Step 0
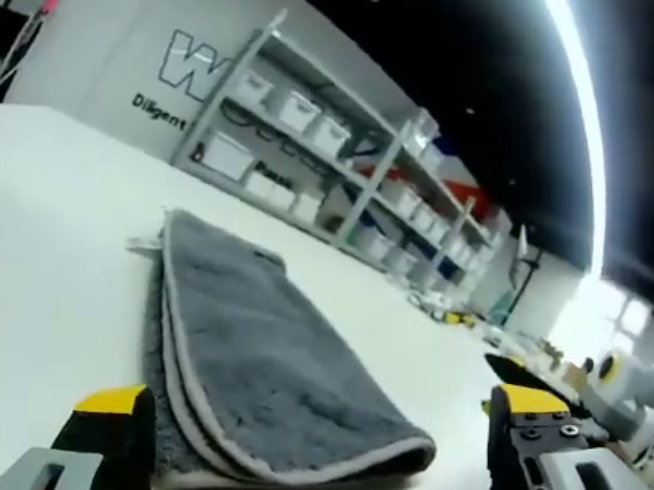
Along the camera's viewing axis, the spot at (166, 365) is 13 centimeters out.
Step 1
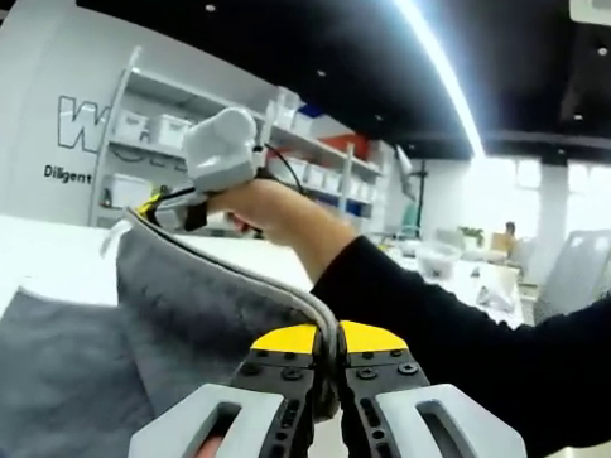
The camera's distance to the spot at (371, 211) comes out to 481 centimeters.
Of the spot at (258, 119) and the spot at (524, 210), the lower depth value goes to the spot at (258, 119).
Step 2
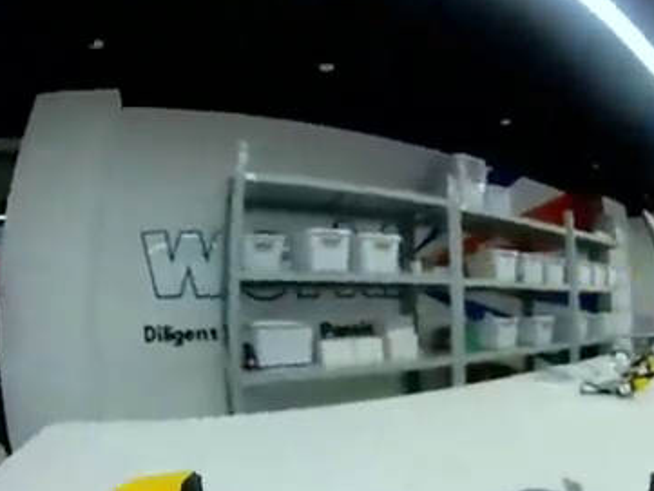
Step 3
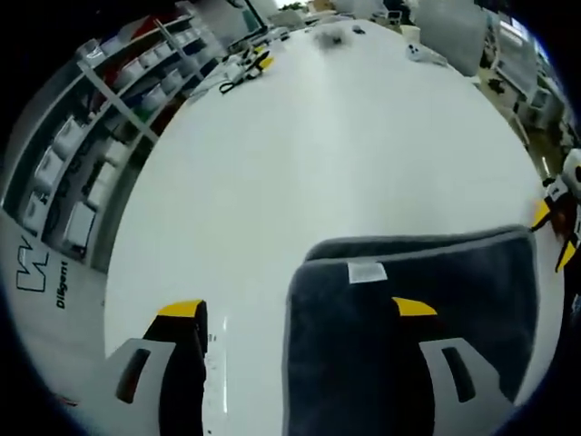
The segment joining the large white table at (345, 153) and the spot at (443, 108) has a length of 24 centimeters.
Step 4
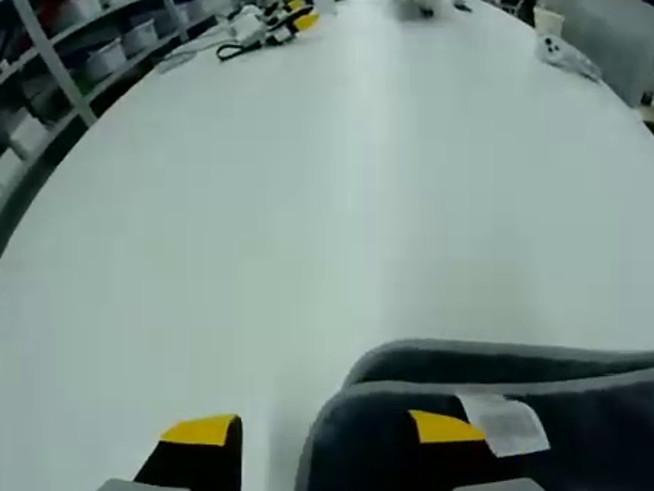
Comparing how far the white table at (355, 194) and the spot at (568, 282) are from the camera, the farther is the white table at (355, 194).
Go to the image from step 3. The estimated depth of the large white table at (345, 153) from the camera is 27 centimeters.
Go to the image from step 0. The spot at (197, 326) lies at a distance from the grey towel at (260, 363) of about 5 centimeters.
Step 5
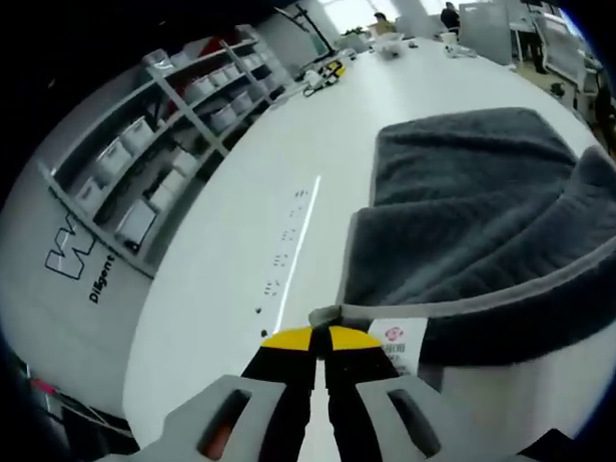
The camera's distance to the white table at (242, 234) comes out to 40 centimeters.
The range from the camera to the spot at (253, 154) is 68 centimeters.
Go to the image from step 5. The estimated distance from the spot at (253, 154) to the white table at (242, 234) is 40 centimeters.
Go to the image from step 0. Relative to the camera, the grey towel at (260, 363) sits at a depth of 18 centimeters.
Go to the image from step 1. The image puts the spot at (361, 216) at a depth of 464 centimeters.
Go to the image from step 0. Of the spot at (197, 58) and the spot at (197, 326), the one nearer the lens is the spot at (197, 326).
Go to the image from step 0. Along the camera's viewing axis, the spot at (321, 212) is 314 centimeters out.
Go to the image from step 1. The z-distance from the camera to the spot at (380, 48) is 243 centimeters.
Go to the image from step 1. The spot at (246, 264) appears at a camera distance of 79 centimeters.
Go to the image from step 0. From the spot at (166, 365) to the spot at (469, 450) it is 30 centimeters.
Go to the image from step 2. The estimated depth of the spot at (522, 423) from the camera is 69 centimeters.
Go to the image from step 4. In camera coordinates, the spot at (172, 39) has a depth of 250 centimeters.
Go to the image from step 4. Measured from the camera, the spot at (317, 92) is 37 centimeters away.
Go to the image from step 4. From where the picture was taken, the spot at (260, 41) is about 57 centimeters away.
